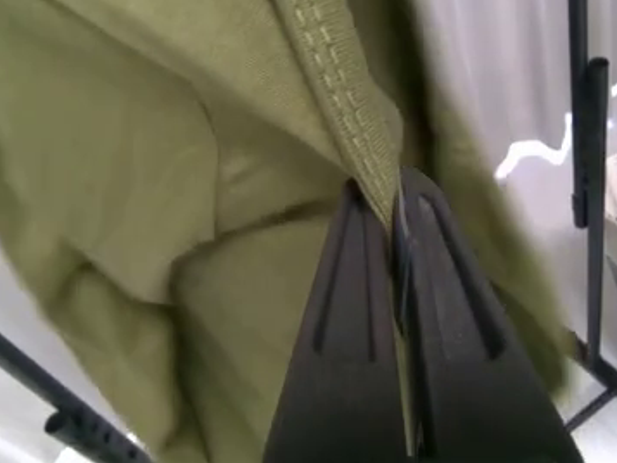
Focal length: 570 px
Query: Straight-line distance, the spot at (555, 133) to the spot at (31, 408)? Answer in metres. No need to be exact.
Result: approximately 1.6 m
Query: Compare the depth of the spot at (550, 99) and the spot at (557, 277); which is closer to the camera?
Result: the spot at (557, 277)
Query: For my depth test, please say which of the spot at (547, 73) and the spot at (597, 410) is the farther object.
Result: the spot at (547, 73)
